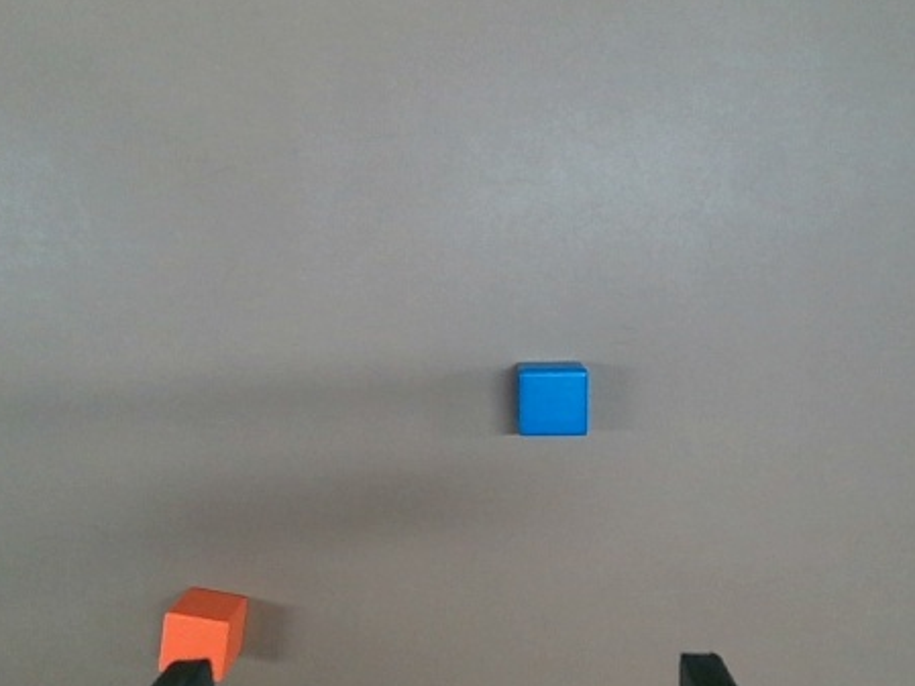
(1) What's the grasp width for the blue block? Tell me briefly.
Solution: Probably around 5.0 centimeters.
(2) For this image, determine the depth of the orange-red cube. Tell me briefly.
Solution: 59.8 centimeters.
(3) What's the distance between the orange-red cube seen at [206, 621] and the blue block seen at [551, 387]? Tell me briefly.
Solution: I get 31.7 centimeters.
